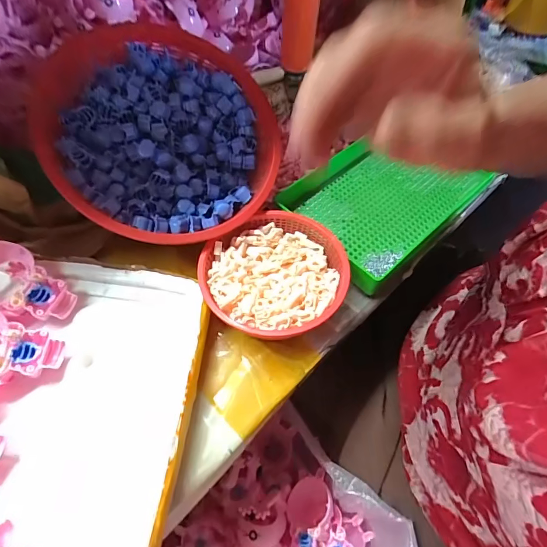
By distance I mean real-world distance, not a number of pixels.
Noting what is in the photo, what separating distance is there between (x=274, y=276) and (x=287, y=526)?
31.7 cm

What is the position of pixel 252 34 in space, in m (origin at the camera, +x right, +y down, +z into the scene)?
(-0.030, -0.339, 0.539)

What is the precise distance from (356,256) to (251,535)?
336 mm

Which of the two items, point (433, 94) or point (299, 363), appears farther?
point (299, 363)

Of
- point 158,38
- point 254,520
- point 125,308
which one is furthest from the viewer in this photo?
point 254,520

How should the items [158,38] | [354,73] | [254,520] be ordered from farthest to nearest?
[254,520], [158,38], [354,73]

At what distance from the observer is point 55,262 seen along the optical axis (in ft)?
1.17

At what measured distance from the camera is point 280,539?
440 mm

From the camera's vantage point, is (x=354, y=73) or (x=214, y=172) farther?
(x=214, y=172)

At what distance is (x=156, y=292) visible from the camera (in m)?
0.35

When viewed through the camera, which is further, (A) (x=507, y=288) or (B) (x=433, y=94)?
(A) (x=507, y=288)

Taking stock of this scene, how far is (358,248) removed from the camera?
40.9cm

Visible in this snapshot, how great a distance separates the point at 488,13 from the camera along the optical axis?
61.8 centimetres

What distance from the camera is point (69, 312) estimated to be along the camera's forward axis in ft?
1.06

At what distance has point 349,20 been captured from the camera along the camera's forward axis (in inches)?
23.24

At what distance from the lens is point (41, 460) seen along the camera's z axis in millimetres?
272

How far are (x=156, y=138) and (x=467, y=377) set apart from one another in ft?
1.15

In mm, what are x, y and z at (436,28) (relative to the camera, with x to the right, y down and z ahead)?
(72, -108, 167)

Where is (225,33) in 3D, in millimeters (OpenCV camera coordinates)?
(-67, -336, 532)

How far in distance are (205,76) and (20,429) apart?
35.7 cm

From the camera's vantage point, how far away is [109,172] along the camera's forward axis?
0.35 meters

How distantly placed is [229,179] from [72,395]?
0.25 m

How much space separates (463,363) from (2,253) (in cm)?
39.9
